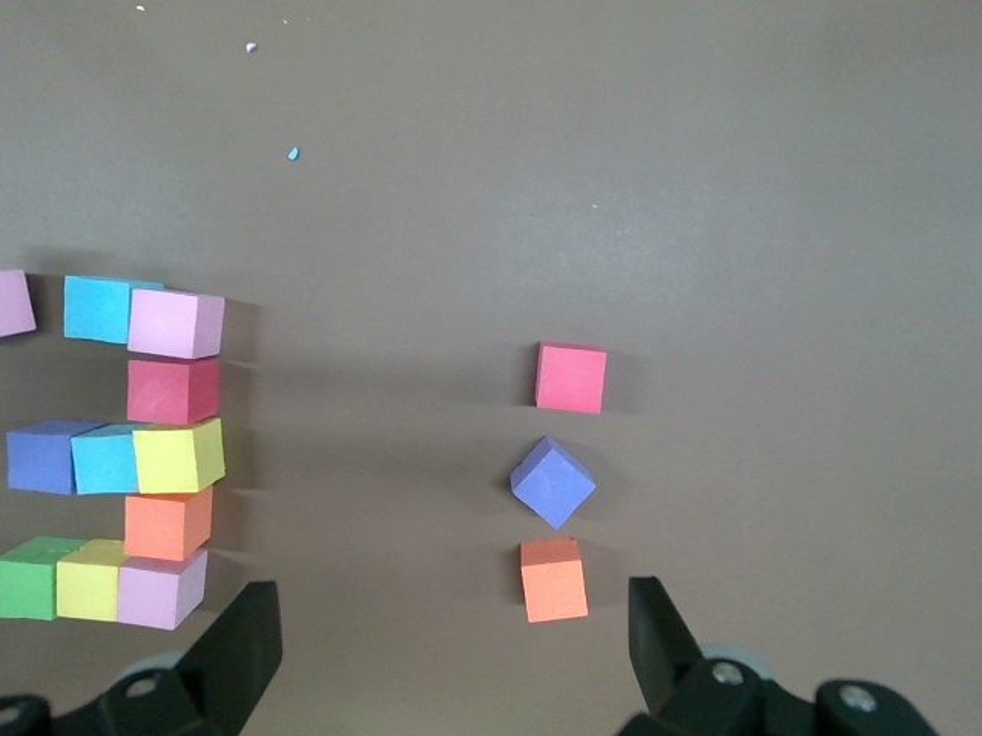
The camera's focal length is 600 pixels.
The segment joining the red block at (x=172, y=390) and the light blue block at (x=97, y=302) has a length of 11 cm.
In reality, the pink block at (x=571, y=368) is 6 cm wide.
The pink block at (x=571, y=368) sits 55 cm from the camera.
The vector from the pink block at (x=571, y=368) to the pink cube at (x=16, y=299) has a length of 54 cm.
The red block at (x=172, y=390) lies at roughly 56 cm from the camera.
